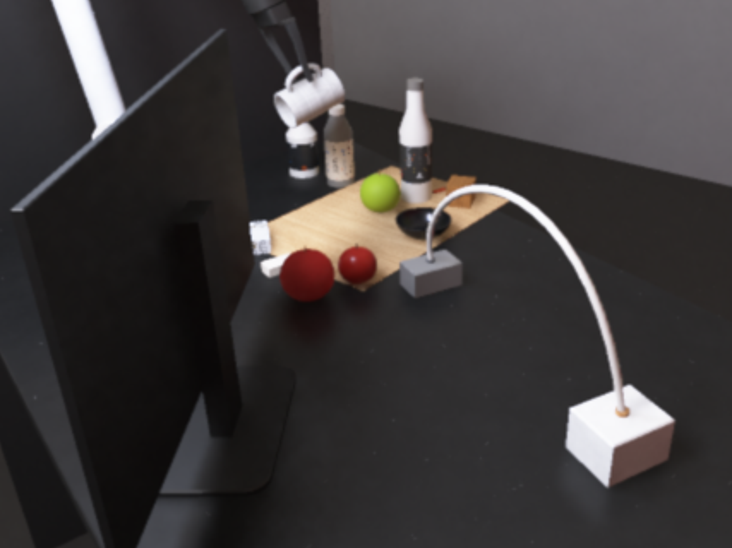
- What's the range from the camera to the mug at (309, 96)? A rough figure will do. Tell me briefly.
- Around 1.30 m.
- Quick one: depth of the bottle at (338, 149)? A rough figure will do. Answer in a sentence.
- Its depth is about 1.51 m.
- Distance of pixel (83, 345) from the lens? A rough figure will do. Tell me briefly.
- About 0.58 m from the camera.
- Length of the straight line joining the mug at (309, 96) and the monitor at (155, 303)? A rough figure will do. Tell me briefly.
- Best guess: 0.67 m.
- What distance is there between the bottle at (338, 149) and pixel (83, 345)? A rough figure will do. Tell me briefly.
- Somewhere around 0.98 m.
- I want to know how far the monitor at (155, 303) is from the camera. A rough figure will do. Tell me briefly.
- 0.72 m, roughly.
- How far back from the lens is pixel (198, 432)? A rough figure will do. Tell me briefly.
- Depth: 0.91 m.
